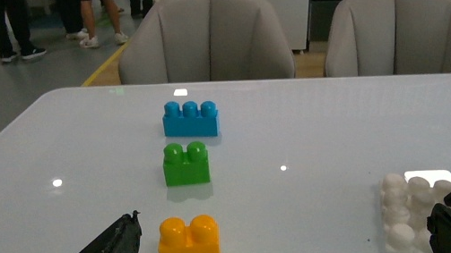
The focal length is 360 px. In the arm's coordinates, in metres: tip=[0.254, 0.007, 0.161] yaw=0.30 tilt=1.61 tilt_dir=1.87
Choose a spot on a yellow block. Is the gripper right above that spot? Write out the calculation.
Yellow block: at (188, 242)
Going straight down, the gripper lands: below the image
Error right in the image ≈ -0.059 m
Error up in the image ≈ 0.195 m
Image right, in the arm's axes = (cos(yaw), sin(yaw)) = (cos(0.30), sin(0.30)) = (0.955, 0.296)
Image up, in the arm's axes = (-sin(yaw), cos(yaw)) = (-0.296, 0.955)
Move = error right × image right + error up × image up = -0.059 × (0.955, 0.296) + 0.195 × (-0.296, 0.955) = (-0.114, 0.169) m
New position = tip + move = (0.254, 0.007) + (-0.114, 0.169) = (0.140, 0.176) m
Distance to move = √((-0.114)² + 0.169²) = 0.204 m
Lined up (within 0.02 m)? 0.204 ≥ 0.02, so no
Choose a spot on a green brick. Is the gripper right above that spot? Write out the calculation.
Green brick: at (186, 164)
Going straight down, the gripper lands: below the image
Error right in the image ≈ -0.081 m
Error up in the image ≈ 0.344 m
Image right, in the arm's axes = (cos(yaw), sin(yaw)) = (cos(0.30), sin(0.30)) = (0.955, 0.296)
Image up, in the arm's axes = (-sin(yaw), cos(yaw)) = (-0.296, 0.955)
Move = error right × image right + error up × image up = -0.081 × (0.955, 0.296) + 0.344 × (-0.296, 0.955) = (-0.179, 0.305) m
New position = tip + move = (0.254, 0.007) + (-0.179, 0.305) = (0.075, 0.312) m
Distance to move = √((-0.179)² + 0.305²) = 0.354 m
Lined up (within 0.02 m)? 0.354 ≥ 0.02, so no
